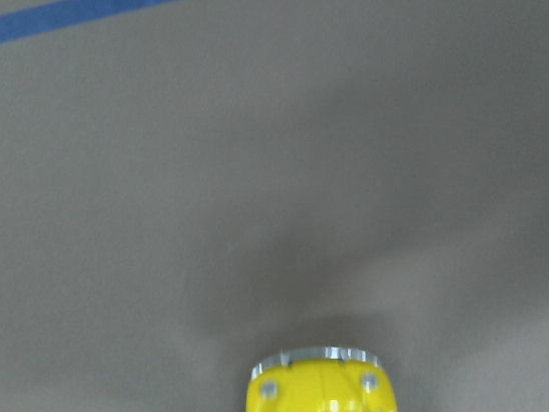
Could you estimate how far pixel [366, 315] is from the camera?
16.8 centimetres.
How far away does pixel [307, 26] sit from the point where this was shot?
17.1 centimetres.
Where along the depth axis is pixel [499, 253], counting from the camera?
16.9 centimetres.
I'd like the distance from the camera to pixel [132, 33].
17.2 centimetres.
I want to know how far pixel [527, 161] is from the camera.
17.1 centimetres.
How far into the scene is pixel [143, 16], counting from the camera?
17.3 centimetres.
Camera-to-pixel [388, 44] range?
17.1 centimetres.
Report the point-to-point distance between pixel [143, 16] and pixel [132, 33].
0.8 centimetres.
